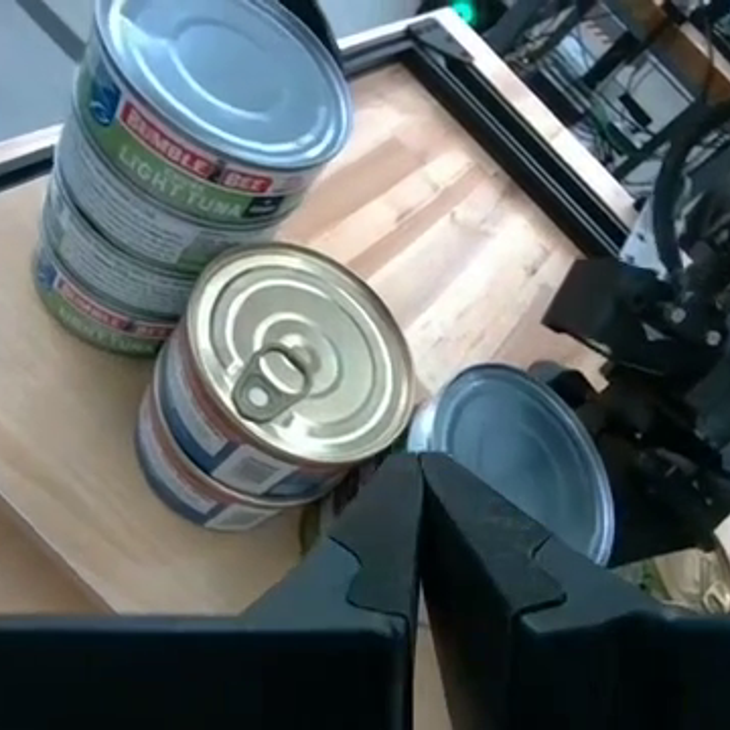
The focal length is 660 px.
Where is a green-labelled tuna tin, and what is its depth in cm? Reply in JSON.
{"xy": [211, 92], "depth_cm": 19.9}
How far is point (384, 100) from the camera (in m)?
0.579
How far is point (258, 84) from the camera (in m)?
0.211
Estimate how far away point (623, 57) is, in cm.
255.6
